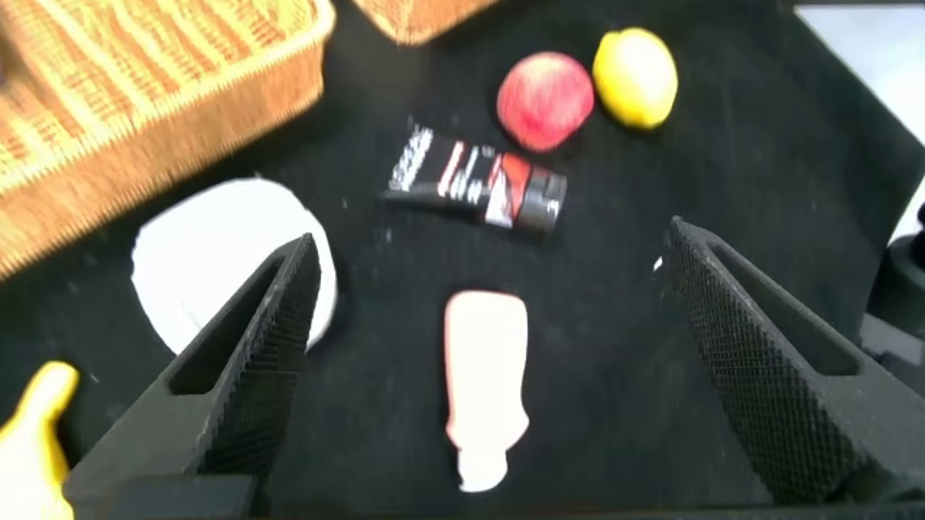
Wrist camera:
Tell me how long the pink bottle at <484, 377> is, end to end.
1. 115 mm 2. 32 mm 3. 61 mm 4. 17 mm
Answer:
1
Would the pink bottle at <484, 377> make it through a 70 mm-wide passage?
1. No 2. Yes
Answer:
2
